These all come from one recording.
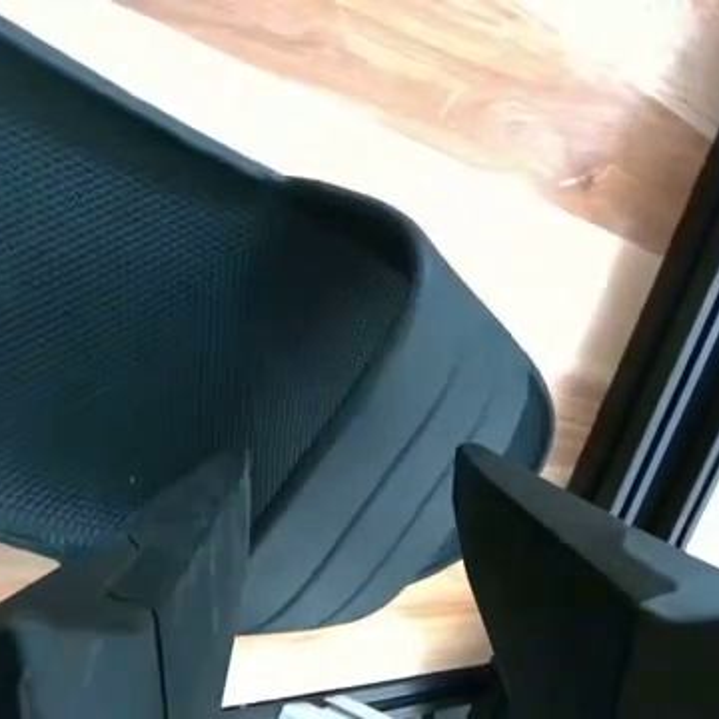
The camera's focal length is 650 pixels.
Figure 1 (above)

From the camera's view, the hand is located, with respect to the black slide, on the right.
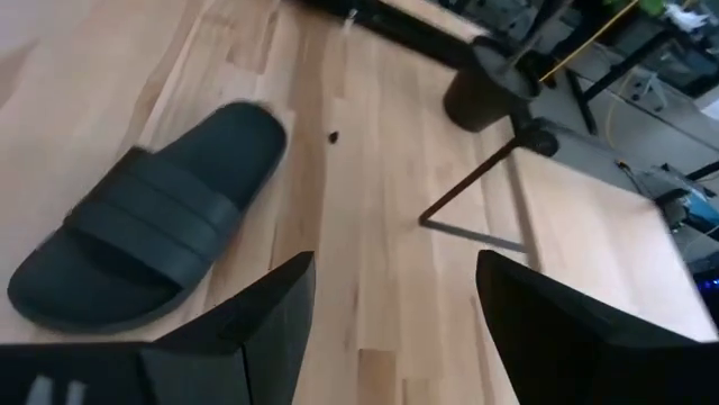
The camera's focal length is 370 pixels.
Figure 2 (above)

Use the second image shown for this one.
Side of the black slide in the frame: left.
